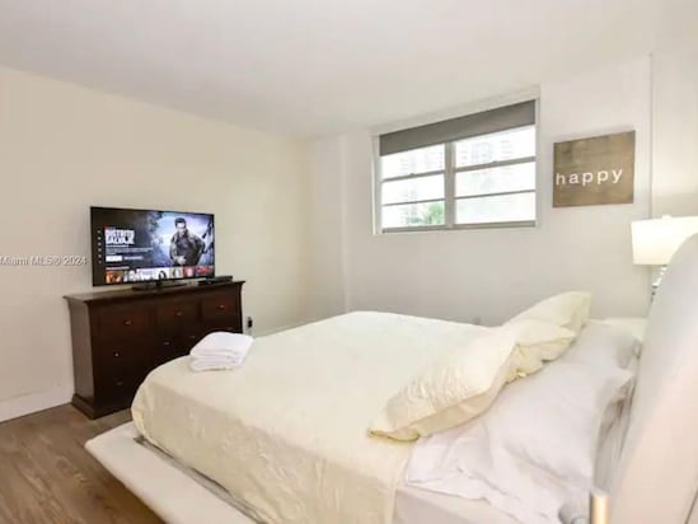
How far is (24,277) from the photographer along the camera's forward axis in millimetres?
2840

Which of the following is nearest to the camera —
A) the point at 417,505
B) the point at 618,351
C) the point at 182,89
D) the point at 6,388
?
the point at 417,505

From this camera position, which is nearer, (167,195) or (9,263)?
(9,263)

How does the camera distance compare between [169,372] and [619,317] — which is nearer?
[169,372]

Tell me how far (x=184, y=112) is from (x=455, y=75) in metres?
2.38

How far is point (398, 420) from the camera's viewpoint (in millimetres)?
1266

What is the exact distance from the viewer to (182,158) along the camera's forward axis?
3.78 meters

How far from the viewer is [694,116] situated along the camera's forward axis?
279 cm

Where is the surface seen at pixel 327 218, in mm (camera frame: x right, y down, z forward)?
(-256, -511, 4858)

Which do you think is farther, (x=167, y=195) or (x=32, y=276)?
(x=167, y=195)

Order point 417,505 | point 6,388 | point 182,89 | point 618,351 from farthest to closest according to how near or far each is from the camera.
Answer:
point 182,89, point 6,388, point 618,351, point 417,505

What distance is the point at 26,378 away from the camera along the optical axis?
2821 millimetres

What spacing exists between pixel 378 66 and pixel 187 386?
241 cm

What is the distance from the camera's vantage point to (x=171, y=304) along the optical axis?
127 inches

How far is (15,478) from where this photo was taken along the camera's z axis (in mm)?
2031

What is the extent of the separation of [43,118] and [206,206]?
1428 millimetres

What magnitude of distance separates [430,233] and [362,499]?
10.3 feet

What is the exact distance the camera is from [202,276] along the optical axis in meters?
3.74

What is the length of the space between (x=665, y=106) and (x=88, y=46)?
3.77 meters

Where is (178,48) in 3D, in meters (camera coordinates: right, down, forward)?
(-1.07, -1.33, 2.57)

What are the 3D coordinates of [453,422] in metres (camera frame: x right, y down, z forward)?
(0.31, 0.48, 1.24)

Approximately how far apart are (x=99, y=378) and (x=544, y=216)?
11.6 feet

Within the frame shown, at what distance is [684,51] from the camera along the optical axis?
2.79 m
